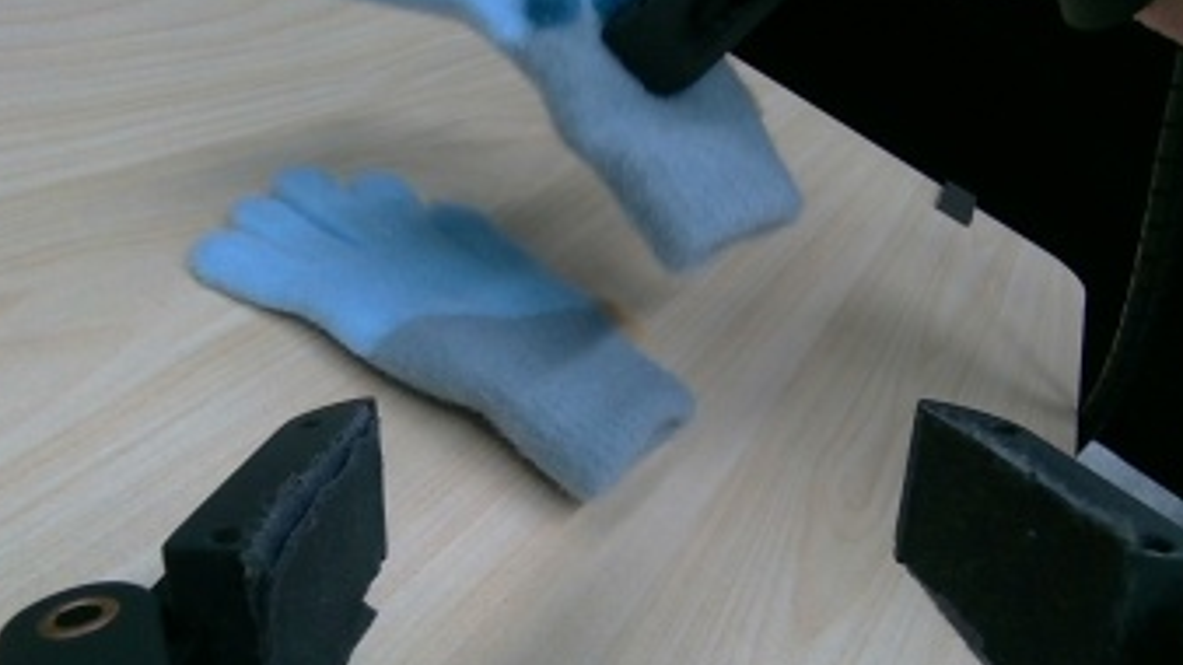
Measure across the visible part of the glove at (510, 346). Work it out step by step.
True size ≈ 13.4 cm
Opposite edges: (252, 197), (668, 437)
Size in pixels = √((668 − 252)² + (437 − 197)²) = 480 px
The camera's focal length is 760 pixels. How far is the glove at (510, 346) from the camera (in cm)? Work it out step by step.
Distance from the camera = focal length × true size / size in pixels = 760 × 13.4 / 480 = 21.2 cm
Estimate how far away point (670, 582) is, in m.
0.18
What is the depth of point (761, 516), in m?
0.21
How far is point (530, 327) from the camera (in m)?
0.20
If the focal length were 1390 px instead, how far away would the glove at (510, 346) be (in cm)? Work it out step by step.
Distance from the camera = focal length × true size / size in pixels = 1390 × 13.4 / 480 = 38.8 cm
